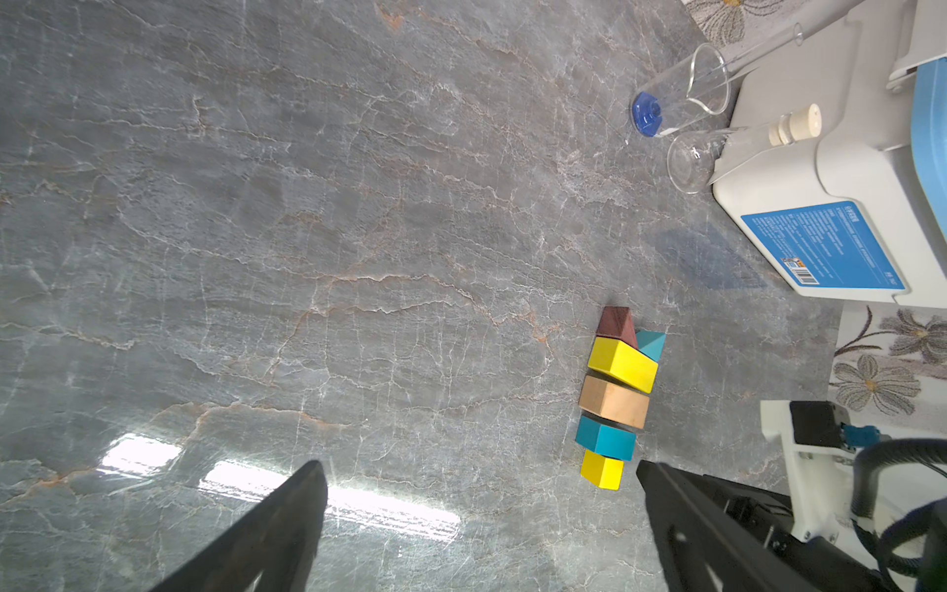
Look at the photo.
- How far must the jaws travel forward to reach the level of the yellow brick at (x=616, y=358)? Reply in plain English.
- The remaining forward travel before the fingers are even with the yellow brick at (x=616, y=358) is 0.178 m.
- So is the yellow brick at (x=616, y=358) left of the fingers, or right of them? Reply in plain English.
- Compared with the jaws, the yellow brick at (x=616, y=358) is off to the right.
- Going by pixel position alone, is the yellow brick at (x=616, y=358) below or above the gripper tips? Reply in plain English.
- In the image, the yellow brick at (x=616, y=358) is above the gripper tips.
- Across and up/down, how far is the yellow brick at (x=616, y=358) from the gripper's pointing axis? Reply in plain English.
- To center the yellow brick at (x=616, y=358) on the tool axis, the gripper moves 0.121 m right and 0.095 m down.
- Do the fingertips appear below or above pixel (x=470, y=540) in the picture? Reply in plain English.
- In the picture, the fingertips are above pixel (x=470, y=540).
